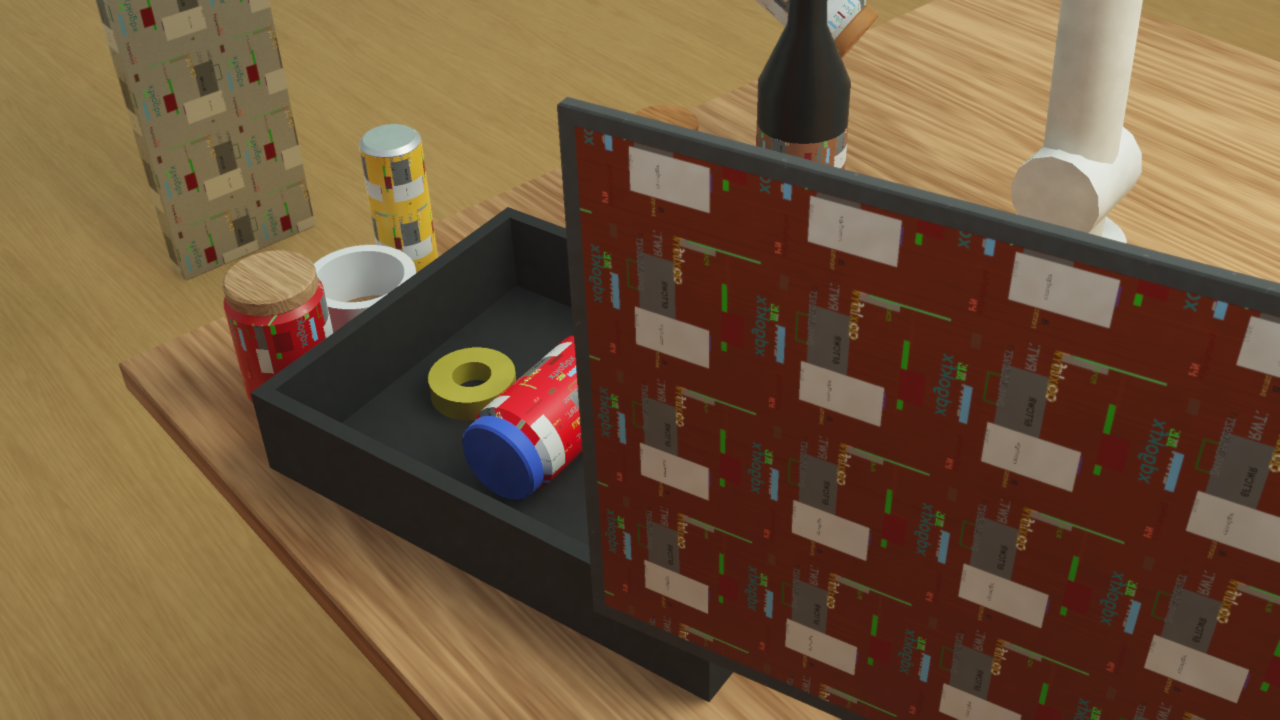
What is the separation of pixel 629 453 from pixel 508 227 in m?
0.52

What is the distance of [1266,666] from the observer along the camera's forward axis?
0.58 meters

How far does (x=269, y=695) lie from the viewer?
1778 mm

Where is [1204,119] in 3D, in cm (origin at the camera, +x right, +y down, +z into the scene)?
(58.5, -24.9, 145.2)

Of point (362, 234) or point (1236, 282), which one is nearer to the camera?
point (1236, 282)

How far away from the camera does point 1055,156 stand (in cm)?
115.3

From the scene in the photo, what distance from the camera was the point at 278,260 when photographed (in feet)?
3.59

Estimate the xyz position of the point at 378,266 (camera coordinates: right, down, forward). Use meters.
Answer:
(-0.229, -0.082, 1.228)

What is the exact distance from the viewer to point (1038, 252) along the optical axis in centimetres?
53.0

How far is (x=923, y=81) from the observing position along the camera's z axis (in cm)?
153.4

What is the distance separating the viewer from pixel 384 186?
1201 mm

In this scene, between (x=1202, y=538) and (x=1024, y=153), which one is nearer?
(x=1202, y=538)

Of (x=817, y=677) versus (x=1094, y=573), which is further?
(x=817, y=677)

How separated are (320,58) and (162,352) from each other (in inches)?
83.59

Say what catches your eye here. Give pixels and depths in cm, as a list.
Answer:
- can (399, 191): 120.5 cm

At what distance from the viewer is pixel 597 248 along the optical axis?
2.137ft

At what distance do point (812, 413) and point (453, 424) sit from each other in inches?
20.39

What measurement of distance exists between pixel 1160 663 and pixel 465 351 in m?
0.66
